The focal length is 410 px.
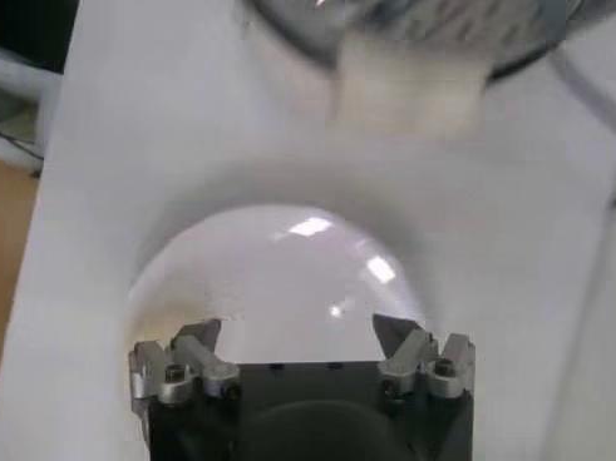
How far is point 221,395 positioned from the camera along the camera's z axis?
14.2 centimetres

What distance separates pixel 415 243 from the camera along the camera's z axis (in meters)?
0.442

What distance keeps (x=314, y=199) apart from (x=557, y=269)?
10.77 inches

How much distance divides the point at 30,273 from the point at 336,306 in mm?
317

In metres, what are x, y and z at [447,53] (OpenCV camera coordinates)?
(0.075, -0.095, 0.227)

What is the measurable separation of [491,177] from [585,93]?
0.447 ft

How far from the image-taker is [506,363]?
0.452m

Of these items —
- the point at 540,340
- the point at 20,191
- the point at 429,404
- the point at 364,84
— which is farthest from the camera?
the point at 20,191

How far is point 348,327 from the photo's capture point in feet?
1.415

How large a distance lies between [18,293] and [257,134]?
0.296m

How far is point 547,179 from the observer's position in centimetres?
45.2

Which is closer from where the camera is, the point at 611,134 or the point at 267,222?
the point at 267,222

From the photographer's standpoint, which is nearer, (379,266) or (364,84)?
(364,84)

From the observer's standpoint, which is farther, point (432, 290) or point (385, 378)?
point (432, 290)

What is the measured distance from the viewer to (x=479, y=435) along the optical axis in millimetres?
450

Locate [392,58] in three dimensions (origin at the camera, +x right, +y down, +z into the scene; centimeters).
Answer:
(4.6, -9.4, 23.0)

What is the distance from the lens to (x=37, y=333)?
1.340 ft

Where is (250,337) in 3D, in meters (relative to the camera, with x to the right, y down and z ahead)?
(-0.060, 0.111, 0.425)

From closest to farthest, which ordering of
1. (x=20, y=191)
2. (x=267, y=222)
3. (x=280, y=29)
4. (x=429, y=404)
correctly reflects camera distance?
(x=429, y=404) → (x=280, y=29) → (x=267, y=222) → (x=20, y=191)

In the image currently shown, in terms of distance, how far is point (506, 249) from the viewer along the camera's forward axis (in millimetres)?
450

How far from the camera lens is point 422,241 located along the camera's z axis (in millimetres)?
442

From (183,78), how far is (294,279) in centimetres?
23.5

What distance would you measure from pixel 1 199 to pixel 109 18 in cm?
97.2
